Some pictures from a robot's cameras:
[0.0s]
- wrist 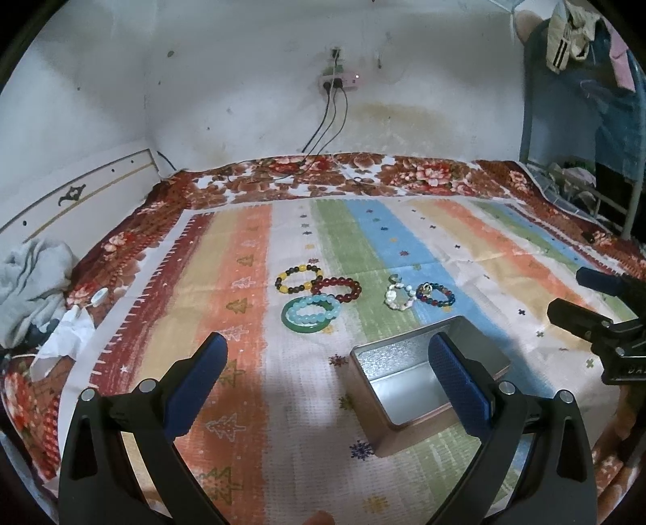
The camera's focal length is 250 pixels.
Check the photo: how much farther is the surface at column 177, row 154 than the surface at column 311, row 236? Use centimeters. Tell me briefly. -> It's 44.7 centimeters farther away.
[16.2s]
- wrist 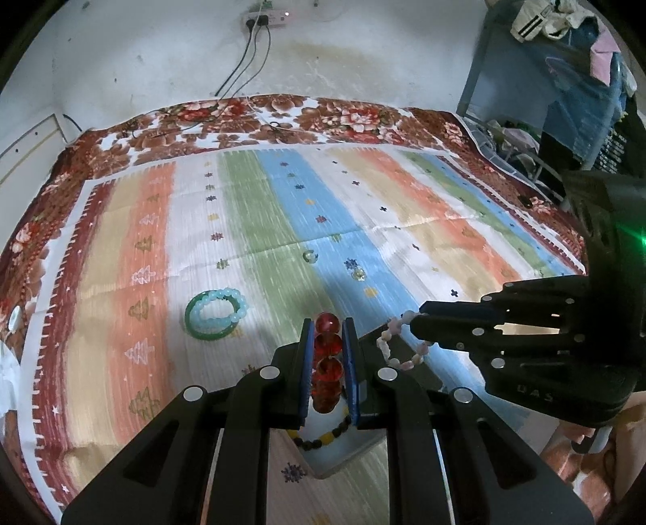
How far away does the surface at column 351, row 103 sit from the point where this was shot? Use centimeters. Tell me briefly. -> About 91.4 centimeters from the camera.
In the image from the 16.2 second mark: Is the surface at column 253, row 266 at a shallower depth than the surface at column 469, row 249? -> yes
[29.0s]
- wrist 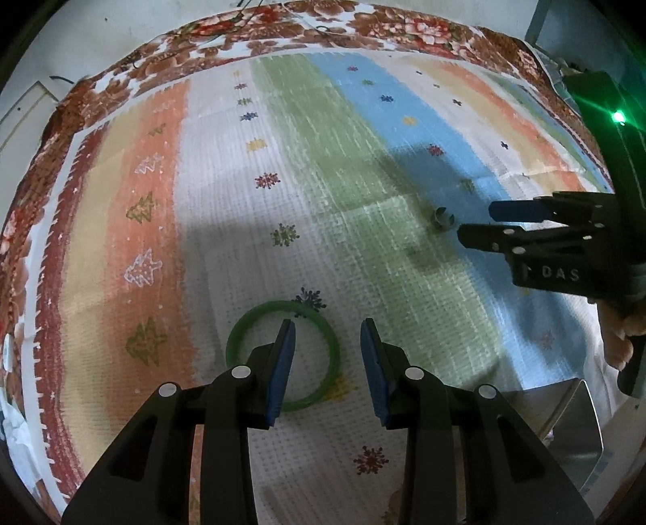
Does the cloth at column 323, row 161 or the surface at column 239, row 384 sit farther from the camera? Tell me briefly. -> The more distant is the cloth at column 323, row 161.
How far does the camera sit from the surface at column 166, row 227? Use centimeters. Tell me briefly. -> Approximately 18.8 centimeters.
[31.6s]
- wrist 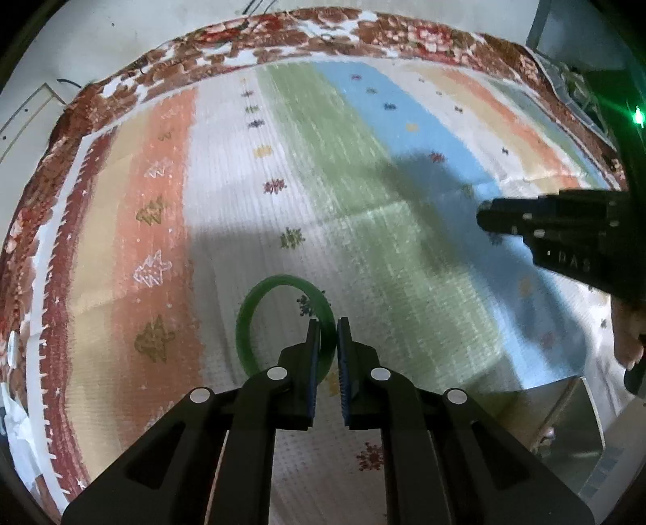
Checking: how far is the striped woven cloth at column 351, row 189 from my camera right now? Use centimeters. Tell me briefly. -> That's 22.3 centimeters.
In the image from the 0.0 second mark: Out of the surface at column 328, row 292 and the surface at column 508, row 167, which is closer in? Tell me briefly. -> Pretty sure it's the surface at column 328, row 292.
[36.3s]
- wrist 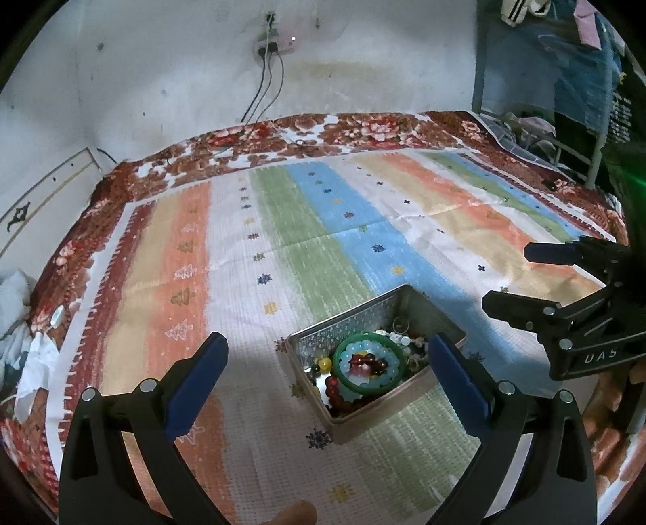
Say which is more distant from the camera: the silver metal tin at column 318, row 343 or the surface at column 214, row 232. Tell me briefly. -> The surface at column 214, row 232, I'd say.
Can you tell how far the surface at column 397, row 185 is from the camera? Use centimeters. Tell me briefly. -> Looks like 59.1 centimeters.
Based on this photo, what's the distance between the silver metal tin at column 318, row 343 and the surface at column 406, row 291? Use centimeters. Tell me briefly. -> Best guess: 10.7 centimeters.
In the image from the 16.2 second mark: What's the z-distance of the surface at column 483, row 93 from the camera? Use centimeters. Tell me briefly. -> 105.1 centimeters, roughly.
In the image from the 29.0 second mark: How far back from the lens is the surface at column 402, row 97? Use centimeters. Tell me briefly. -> Its depth is about 29.2 centimeters.
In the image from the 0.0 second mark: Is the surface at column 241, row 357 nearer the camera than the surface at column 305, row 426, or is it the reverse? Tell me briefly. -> The surface at column 305, row 426 is closer to the camera.
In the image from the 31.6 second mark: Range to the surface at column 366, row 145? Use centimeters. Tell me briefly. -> Roughly 25.5 centimeters from the viewpoint.
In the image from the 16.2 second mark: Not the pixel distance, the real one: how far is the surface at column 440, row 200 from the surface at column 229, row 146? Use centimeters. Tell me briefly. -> Around 62.1 centimeters.
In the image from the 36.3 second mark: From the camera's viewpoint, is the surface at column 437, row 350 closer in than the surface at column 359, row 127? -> yes
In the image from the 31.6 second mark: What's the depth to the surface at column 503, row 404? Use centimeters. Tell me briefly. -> Approximately 13.9 centimeters.
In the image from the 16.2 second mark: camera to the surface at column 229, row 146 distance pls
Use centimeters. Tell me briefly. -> Close to 62.8 centimeters.
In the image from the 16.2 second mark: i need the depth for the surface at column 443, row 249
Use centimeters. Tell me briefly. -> It's about 45.6 centimeters away.
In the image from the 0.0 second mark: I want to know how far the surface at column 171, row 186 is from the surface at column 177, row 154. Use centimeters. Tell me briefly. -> I'd say 28.6 centimeters.
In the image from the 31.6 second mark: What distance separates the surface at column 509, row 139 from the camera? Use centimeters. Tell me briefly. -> The surface at column 509, row 139 sits about 29.8 centimeters away.
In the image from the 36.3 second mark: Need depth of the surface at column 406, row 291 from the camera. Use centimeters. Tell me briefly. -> Its depth is about 25.6 centimeters.
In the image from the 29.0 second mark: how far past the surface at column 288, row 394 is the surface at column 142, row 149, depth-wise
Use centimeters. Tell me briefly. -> 9.2 centimeters, approximately.
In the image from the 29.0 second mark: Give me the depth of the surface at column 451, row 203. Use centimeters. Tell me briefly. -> Roughly 21.2 centimeters.
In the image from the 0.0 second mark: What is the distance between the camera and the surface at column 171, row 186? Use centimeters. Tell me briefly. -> It's 88.4 centimeters away.
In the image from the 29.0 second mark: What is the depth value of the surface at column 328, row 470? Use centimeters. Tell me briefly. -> Estimated at 11.8 centimeters.
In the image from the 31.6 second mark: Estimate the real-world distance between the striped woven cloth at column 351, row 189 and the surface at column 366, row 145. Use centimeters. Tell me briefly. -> About 7.6 centimeters, straight-line.
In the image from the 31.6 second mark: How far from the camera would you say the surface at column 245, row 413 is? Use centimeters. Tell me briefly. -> 5.6 centimeters.
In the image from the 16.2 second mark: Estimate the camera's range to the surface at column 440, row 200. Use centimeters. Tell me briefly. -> Close to 60.6 centimeters.
